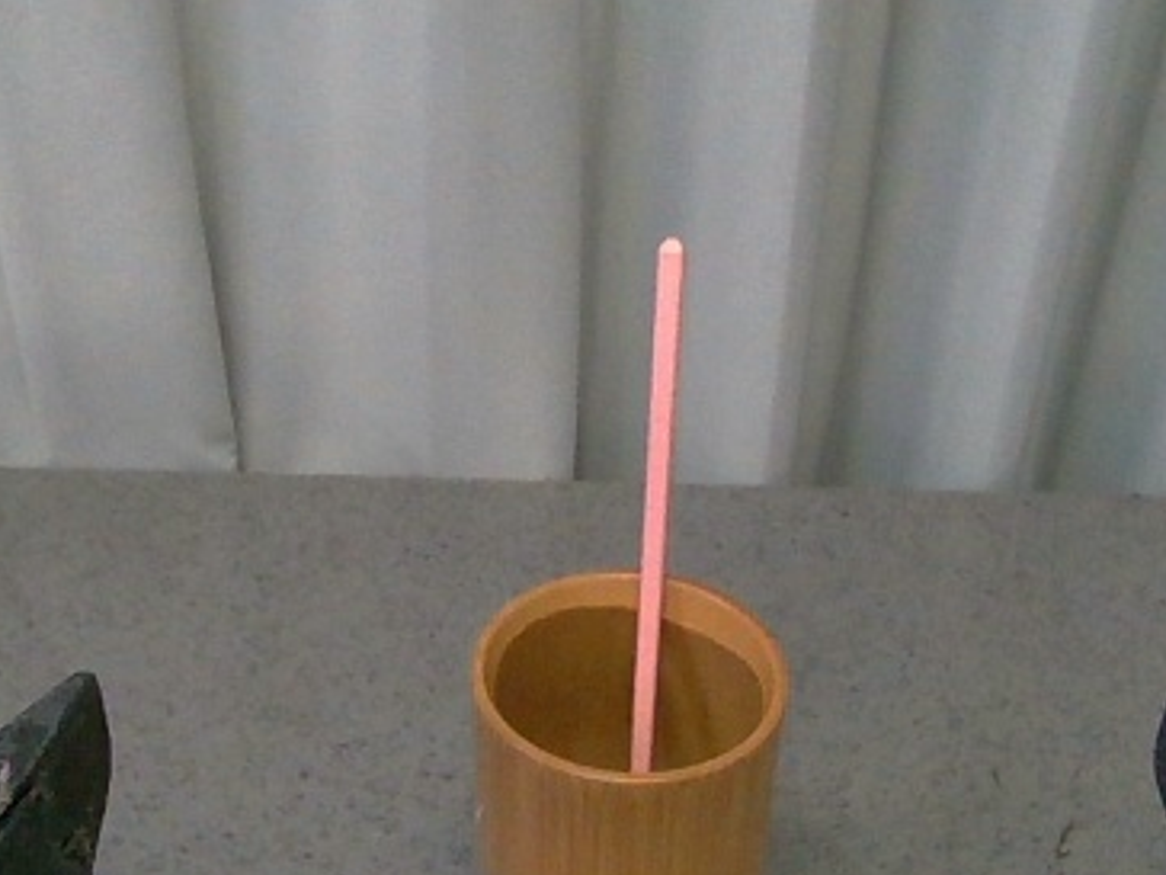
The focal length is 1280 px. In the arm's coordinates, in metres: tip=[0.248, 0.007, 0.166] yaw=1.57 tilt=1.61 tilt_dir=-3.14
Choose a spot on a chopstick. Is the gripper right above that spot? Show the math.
Chopstick: at (655, 498)
Spot straight below the gripper: below the picture
Gap right in the picture ~ 0.029 m
Gap up in the picture ~ 0.229 m
Picture right, in the arm's axes = (cos(yaw), sin(yaw)) = (cos(1.57), sin(1.57)) = (0.001, 1.000)
Picture up, in the arm's axes = (-sin(yaw), cos(yaw)) = (-1.000, 0.001)
Move = gap right * picture right + gap up * picture up = 0.029 * (0.001, 1.000) + 0.229 * (-1.000, 0.001) = (-0.229, 0.029) m
Target = tip + move = (0.248, 0.007) + (-0.229, 0.029) = (0.019, 0.036) m
Length of the move = sqrt((-0.229)**2 + 0.029**2) = 0.231 m
Lined up (within 0.02 m)? 0.231 >= 0.02, so no
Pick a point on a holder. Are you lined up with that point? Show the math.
Holder: at (629, 834)
Spot straight below the gripper: below the picture
Gap right in the picture ~ 0.016 m
Gap up in the picture ~ 0.150 m
Picture right, in the arm's axes = (cos(yaw), sin(yaw)) = (cos(1.57), sin(1.57)) = (0.001, 1.000)
Picture up, in the arm's axes = (-sin(yaw), cos(yaw)) = (-1.000, 0.001)
Move = gap right * picture right + gap up * picture up = 0.016 * (0.001, 1.000) + 0.150 * (-1.000, 0.001) = (-0.150, 0.016) m
Target = tip + move = (0.248, 0.007) + (-0.150, 0.016) = (0.098, 0.023) m
Length of the move = sqrt((-0.150)**2 + 0.016**2) = 0.151 m
Lined up (within 0.02 m)? 0.151 >= 0.02, so no
